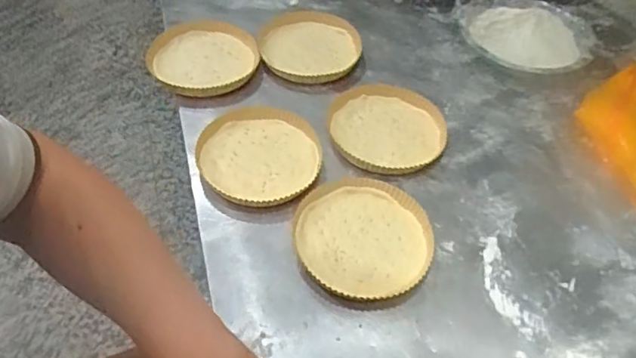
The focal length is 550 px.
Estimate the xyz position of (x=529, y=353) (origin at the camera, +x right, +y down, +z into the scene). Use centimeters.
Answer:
(20.5, 16.9, 53.6)

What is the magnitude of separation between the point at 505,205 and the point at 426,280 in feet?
0.50

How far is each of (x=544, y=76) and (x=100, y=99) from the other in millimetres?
1596

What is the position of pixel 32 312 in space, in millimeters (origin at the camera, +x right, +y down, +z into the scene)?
(-724, 339, 1406)

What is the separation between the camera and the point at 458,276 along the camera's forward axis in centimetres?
59.0

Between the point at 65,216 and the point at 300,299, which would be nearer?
the point at 65,216

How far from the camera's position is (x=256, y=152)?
2.238ft

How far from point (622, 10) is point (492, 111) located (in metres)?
0.40

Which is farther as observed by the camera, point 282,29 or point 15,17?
point 15,17

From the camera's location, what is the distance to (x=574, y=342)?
0.54 meters

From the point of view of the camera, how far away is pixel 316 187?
64.1 centimetres

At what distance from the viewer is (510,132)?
0.74 metres

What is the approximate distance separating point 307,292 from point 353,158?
188 mm

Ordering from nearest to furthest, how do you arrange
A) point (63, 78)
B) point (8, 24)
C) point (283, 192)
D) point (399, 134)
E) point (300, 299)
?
point (300, 299) < point (283, 192) < point (399, 134) < point (63, 78) < point (8, 24)

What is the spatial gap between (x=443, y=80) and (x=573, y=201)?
254mm

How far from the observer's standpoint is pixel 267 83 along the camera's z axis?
2.581 ft

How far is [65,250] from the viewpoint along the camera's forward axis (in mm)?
376

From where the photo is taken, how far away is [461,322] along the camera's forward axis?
55.5cm

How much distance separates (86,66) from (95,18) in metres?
0.33

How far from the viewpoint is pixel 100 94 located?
1.96 m

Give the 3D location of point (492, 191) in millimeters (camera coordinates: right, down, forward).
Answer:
(211, 15, 669)

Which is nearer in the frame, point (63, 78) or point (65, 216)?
point (65, 216)

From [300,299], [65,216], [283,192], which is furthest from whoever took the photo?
[283,192]
